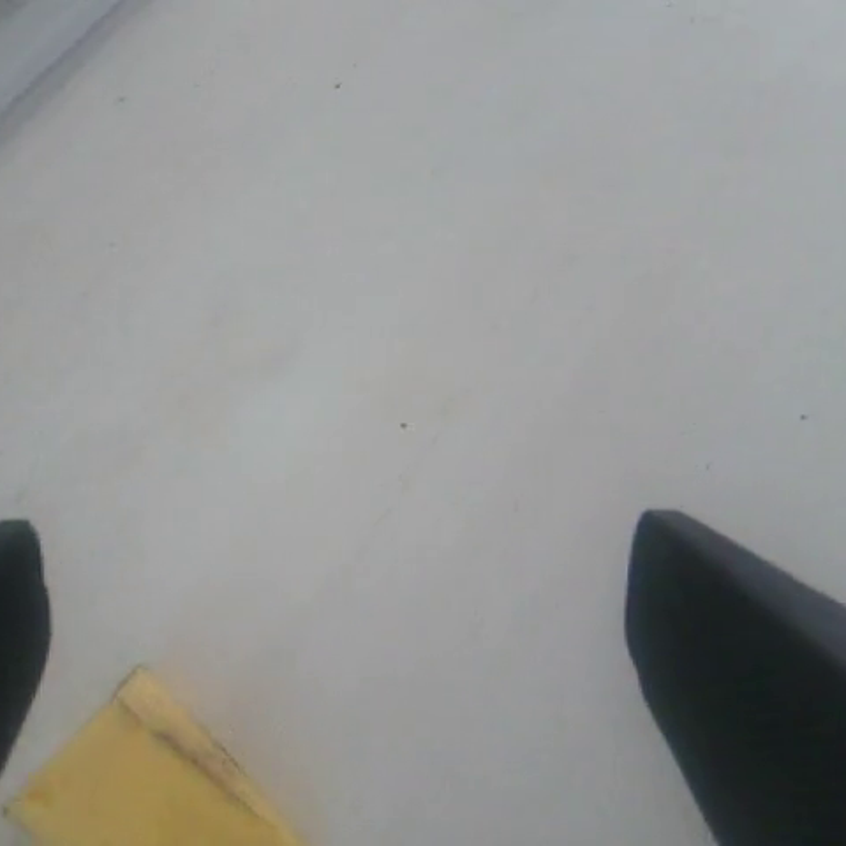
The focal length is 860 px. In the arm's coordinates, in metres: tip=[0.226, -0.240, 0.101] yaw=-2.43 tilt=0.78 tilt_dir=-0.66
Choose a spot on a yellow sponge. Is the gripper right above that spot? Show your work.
Yellow sponge: pixel (148, 786)
Going straight down, the gripper lands at: (433, 684)
Error right in the picture ≈ -0.063 m
Error up in the picture ≈ -0.024 m
Picture right, in the arm's axes = (cos(yaw), sin(yaw)) = (cos(-2.43), sin(-2.43)) = (-0.757, -0.653)
Picture up, in the arm's axes = (-sin(yaw), cos(yaw)) = (0.653, -0.757)
Move = error right × picture right + error up × picture up = -0.063 × (-0.757, -0.653) + (-0.024) × (0.653, -0.757) = (0.032, 0.059) m
New position = tip + move = (0.226, -0.240) + (0.032, 0.059) = (0.258, -0.181) m
Length of the move = √(0.032² + 0.059²) = 0.067 m
Lined up (within 0.02 m)? 0.067 ≥ 0.02, so no
